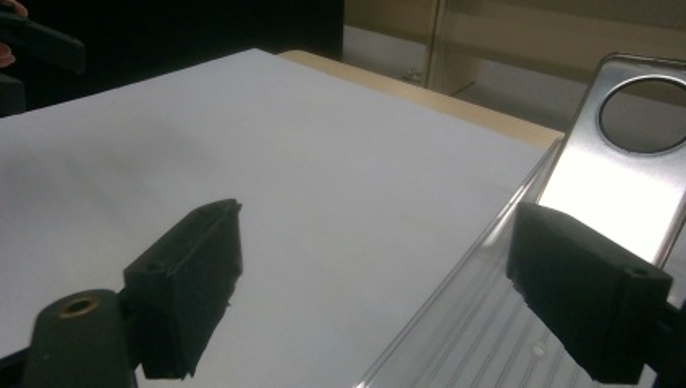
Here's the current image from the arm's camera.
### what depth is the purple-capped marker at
This photo doesn't show any purple-capped marker.

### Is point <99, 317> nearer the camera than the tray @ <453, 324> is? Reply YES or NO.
YES

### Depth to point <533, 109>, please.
It's roughly 194.1 cm from the lens.

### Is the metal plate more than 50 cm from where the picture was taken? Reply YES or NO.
NO

